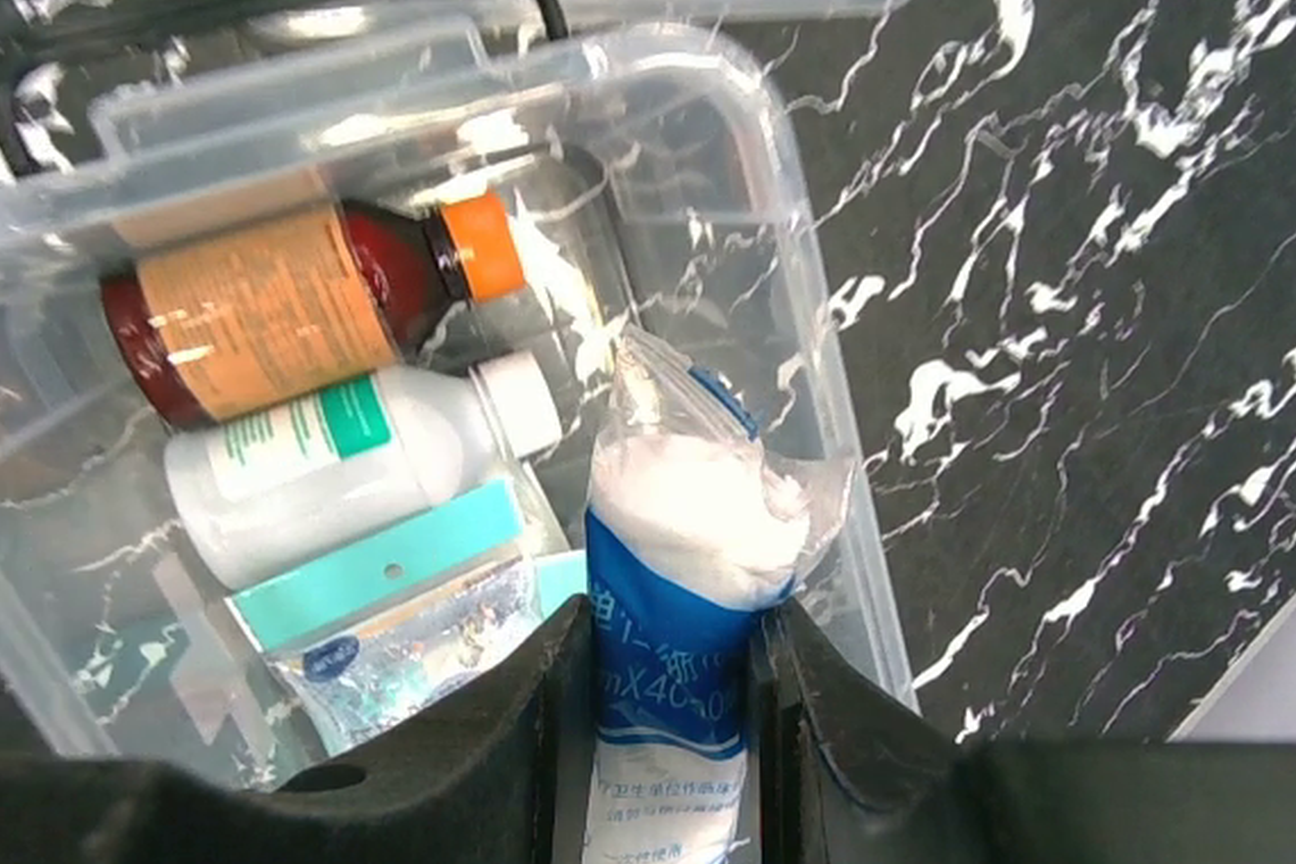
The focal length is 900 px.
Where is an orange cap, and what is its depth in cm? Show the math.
Location: (478, 226)
Edges: (468, 198), (500, 295)
Size in the image = √((500 - 468)² + (295 - 198)²) = 102 px
Real size ≈ 2.6 cm
Distance from the camera = focal length · real size / size in the image = 900 · 2.6 / 102 = 22.9 cm
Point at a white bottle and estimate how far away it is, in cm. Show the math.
Location: (285, 485)
Edges: (185, 520), (552, 397)
Size in the image = √((552 - 185)² + (520 - 397)²) = 387 px
Real size ≈ 9.9 cm
Distance from the camera = focal length · real size / size in the image = 900 · 9.9 / 387 = 23.0 cm
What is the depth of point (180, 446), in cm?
22.9
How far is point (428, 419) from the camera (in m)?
0.240
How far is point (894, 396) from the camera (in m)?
0.337
